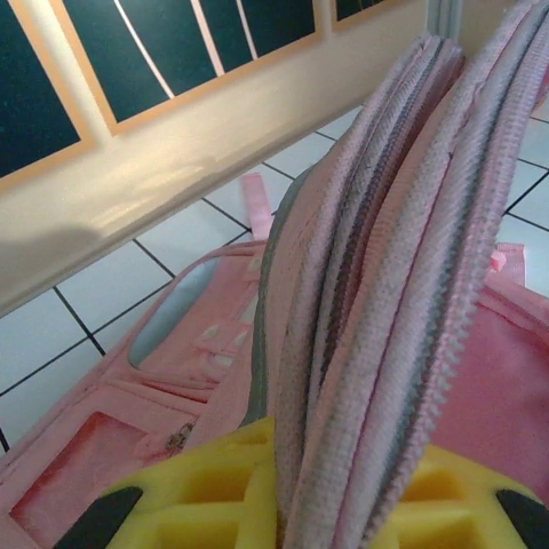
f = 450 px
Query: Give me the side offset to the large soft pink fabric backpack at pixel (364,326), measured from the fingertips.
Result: 0.6 centimeters right
